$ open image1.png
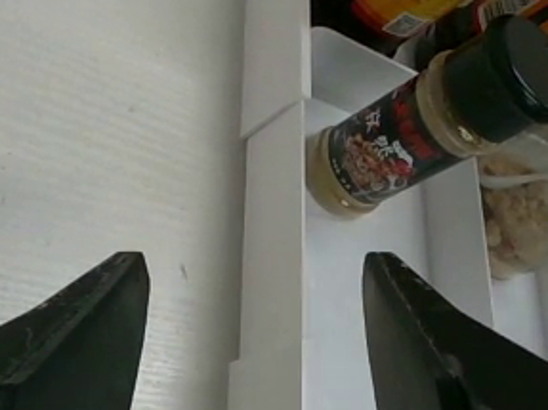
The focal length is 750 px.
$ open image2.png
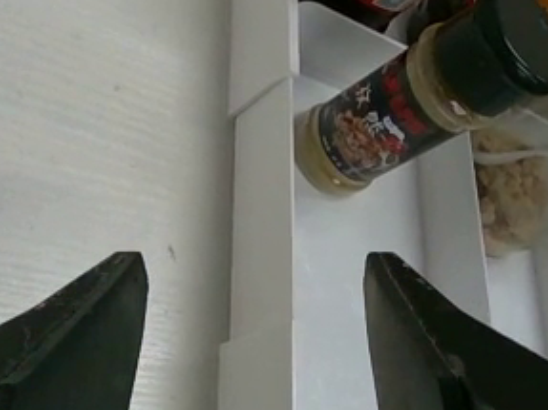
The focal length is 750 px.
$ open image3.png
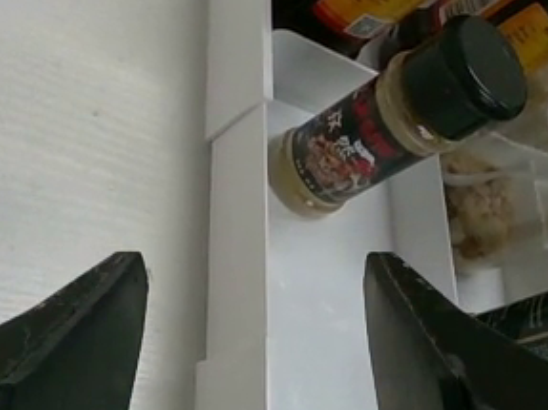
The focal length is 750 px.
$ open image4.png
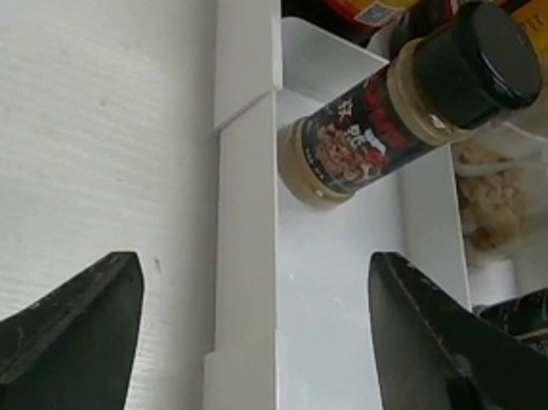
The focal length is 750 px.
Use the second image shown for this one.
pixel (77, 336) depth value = 0.104 m
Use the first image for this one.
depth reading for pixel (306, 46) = 0.282 m
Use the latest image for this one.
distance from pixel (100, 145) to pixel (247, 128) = 0.055 m
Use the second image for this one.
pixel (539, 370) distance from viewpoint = 0.086 m
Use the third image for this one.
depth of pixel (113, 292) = 0.124 m
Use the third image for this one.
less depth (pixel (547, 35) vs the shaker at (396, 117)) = the shaker at (396, 117)
